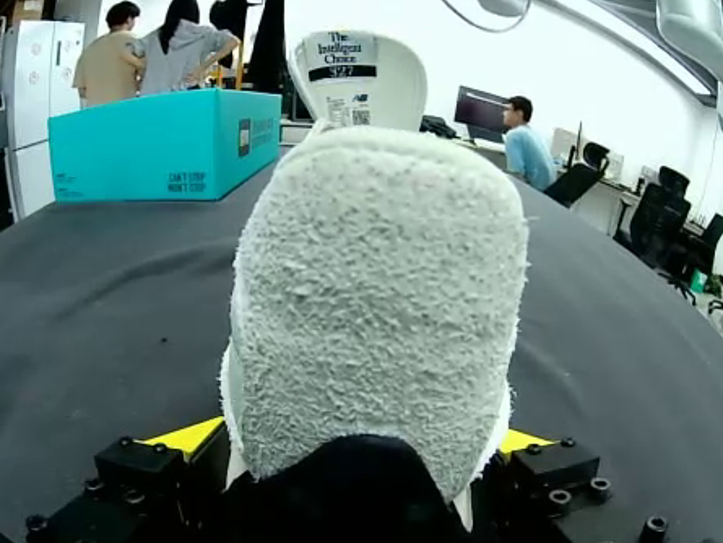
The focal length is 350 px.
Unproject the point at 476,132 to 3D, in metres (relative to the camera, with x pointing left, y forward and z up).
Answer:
(-1.035, 2.788, 1.255)

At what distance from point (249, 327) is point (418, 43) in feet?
10.805

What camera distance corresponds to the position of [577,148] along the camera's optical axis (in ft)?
9.084

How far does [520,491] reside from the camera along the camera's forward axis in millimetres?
61

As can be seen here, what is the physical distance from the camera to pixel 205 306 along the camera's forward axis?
199 mm

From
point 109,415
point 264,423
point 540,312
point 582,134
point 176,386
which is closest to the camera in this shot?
point 264,423

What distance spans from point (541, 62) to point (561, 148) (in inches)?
35.45

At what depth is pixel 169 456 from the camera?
0.195ft

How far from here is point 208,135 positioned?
34.8cm

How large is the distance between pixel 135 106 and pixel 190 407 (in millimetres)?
383

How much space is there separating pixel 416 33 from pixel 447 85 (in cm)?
56.8

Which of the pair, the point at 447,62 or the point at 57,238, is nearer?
the point at 57,238

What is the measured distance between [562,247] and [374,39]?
0.403 metres

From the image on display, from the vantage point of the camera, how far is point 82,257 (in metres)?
0.231

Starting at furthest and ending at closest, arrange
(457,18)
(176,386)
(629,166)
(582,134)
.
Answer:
(629,166) → (582,134) → (457,18) → (176,386)

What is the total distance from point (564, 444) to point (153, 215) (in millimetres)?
402

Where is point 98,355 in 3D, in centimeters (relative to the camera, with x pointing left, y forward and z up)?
(14.3, 14.3, -4.3)

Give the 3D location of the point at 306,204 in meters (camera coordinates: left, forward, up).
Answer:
(0.009, 0.052, 0.011)

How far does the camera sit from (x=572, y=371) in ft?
0.598

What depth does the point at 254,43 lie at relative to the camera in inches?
74.01

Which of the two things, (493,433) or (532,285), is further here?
(532,285)

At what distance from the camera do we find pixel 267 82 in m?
2.054

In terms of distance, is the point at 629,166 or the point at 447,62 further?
the point at 629,166
